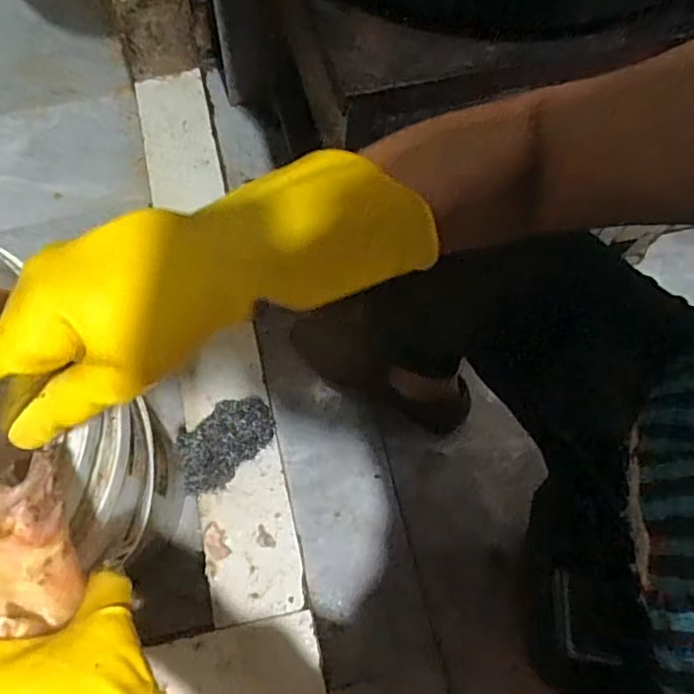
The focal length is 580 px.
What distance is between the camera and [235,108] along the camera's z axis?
1080 mm

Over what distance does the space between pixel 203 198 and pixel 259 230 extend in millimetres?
471

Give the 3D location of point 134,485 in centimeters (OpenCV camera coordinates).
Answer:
(-19.0, 12.3, 49.9)

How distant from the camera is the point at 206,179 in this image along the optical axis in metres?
0.721

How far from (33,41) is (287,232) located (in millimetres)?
797

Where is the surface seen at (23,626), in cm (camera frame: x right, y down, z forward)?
(-15.6, 13.4, 26.4)

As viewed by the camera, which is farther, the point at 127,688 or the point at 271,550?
the point at 271,550

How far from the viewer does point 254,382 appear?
1.990ft

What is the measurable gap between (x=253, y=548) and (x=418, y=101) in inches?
17.51

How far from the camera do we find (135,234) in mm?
264

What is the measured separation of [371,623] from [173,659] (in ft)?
1.059

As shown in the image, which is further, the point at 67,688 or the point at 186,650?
the point at 186,650

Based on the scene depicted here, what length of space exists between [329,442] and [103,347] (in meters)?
0.612

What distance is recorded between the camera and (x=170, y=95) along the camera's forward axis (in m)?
0.768

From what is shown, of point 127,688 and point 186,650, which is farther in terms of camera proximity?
point 186,650

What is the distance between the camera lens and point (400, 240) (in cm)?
31.8

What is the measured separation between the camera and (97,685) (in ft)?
0.830

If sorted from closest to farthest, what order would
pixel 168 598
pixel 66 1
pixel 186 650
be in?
pixel 186 650, pixel 168 598, pixel 66 1

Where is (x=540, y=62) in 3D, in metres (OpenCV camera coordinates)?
(0.174, -0.261, 0.546)

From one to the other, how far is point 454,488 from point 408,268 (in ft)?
1.954

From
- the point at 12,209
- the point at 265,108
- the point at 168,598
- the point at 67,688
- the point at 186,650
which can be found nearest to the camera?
the point at 67,688

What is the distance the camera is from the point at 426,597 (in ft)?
2.606

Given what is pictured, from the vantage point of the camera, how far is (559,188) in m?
0.350
